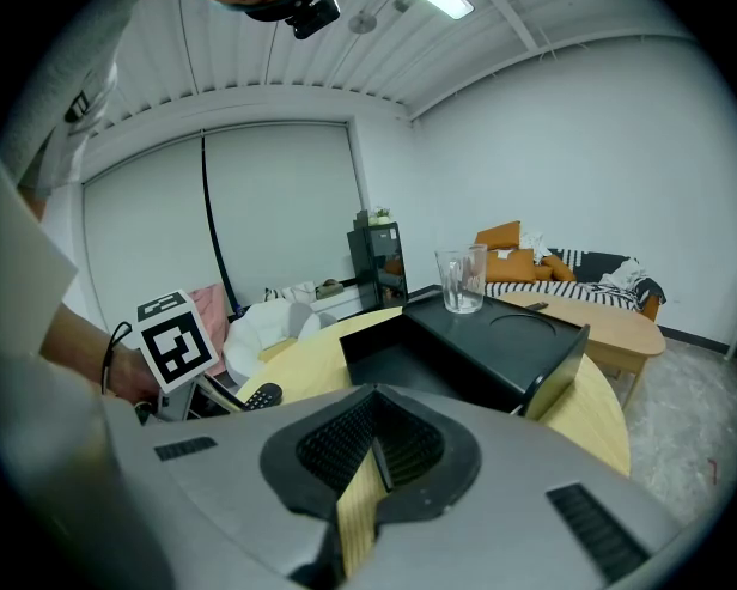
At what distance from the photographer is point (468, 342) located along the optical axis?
19.0 cm

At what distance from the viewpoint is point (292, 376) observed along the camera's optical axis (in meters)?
0.310

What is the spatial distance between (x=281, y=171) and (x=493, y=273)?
8.141ft

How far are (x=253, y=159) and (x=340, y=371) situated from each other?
7.877 ft

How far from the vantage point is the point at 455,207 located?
7.087ft

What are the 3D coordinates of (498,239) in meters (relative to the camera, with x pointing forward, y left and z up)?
(1.607, -1.352, 0.580)

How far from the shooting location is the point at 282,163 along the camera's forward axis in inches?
67.17

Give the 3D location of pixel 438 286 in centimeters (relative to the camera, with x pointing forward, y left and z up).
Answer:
(282.8, -113.5, 13.7)

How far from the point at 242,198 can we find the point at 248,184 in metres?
0.161

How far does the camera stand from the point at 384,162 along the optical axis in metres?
2.048

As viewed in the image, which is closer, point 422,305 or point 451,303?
point 451,303

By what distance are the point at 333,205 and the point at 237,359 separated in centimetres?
189.7

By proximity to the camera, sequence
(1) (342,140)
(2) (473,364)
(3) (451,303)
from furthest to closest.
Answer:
1. (1) (342,140)
2. (3) (451,303)
3. (2) (473,364)

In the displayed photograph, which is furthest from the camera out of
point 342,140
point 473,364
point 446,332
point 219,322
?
point 342,140

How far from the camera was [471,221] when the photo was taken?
80.06 inches

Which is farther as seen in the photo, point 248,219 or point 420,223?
point 420,223

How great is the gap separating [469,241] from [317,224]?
1.938 meters

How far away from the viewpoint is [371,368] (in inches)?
11.45

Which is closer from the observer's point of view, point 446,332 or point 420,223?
point 446,332

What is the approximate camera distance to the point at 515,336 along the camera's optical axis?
17.4cm

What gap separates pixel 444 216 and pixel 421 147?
111.3cm

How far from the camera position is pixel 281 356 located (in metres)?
0.389

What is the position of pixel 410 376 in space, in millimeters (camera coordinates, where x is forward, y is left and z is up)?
(248, -62, -119)
